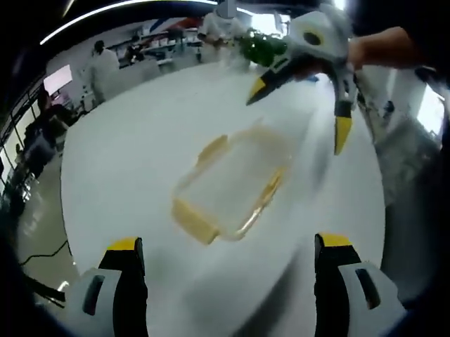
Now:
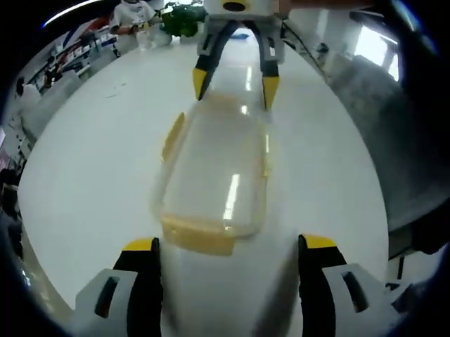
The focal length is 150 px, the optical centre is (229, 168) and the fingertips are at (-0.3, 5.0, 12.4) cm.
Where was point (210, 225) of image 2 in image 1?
[205, 216]
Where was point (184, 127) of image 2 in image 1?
[224, 146]
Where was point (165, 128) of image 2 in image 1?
[208, 140]
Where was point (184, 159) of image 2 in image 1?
[214, 169]
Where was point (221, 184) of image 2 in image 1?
[231, 194]
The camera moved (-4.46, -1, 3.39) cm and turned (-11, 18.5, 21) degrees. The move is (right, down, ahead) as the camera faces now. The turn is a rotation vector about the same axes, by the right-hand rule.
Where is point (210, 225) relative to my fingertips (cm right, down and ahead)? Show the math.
In image 1: (205, 216)
Lens distortion: small
Without the rotation = (205, 216) rotated by (11, -18.5, -21) degrees = (170, 204)
Parallax in x = 170 − 210 = -40 px
Pixels from centre = 170 − 229 = -59 px
Depth = (focal length × move right − pixels from centre × move ahead) ÷ parallax = (150 × (-4.46) − (-59) × 3.39) ÷ (-40) = (-669 − (-200.01)) ÷ (-40) = -468.99 ÷ (-40) = 11.7 cm
Right of the camera ≈ -1.6 cm
Down from the camera ≈ 4.8 cm
From the fingertips = (right, down, depth) − fingertips = (-1.6, 4.8, 11.7) − (-0.3, 5.0, 12.4) = (-1.3, -0.2, -0.7) cm
Is that point where the fingertips would close? yes
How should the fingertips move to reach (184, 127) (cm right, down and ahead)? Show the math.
In image 1: (224, 146)
Lens distortion: too large to triangulate
Estimated depth ≈ 18.9 cm
Right of the camera ≈ -6.0 cm
Down from the camera ≈ -5.5 cm
From the fingertips = (right, down, depth) − fingertips = (-6.0, -5.5, 18.9) − (-0.3, 5.0, 12.4) = (-5.7, -10.5, 6.5) cm
Is that point where the fingertips would close? no
